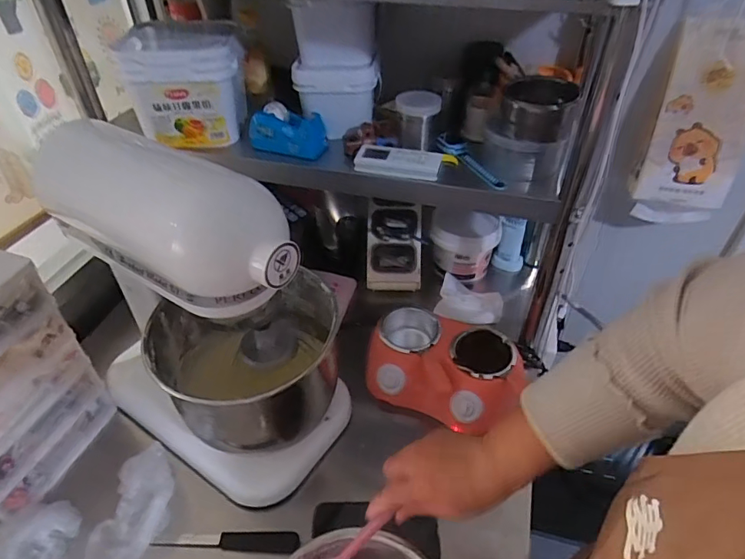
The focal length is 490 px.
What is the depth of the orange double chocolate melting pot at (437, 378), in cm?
76.8
